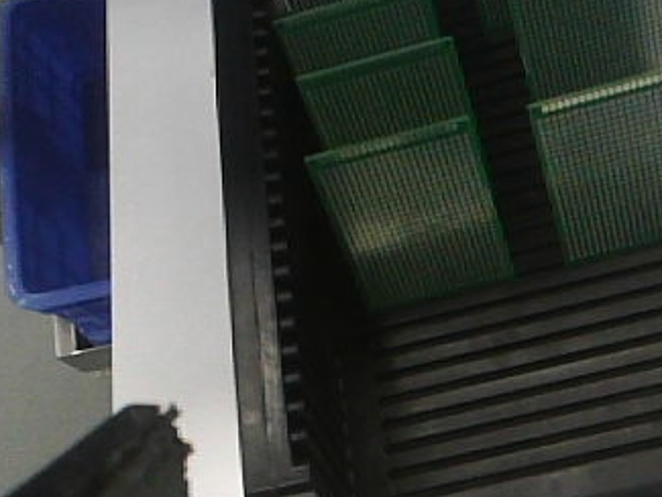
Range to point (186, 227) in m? 0.453
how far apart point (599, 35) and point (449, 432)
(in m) 0.162
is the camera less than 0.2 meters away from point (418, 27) no
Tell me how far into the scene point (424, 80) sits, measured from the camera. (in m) 0.364
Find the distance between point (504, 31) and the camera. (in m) 0.432
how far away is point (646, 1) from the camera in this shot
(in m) 0.368
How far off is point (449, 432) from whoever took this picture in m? 0.361
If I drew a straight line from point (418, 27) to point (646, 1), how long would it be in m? 0.087
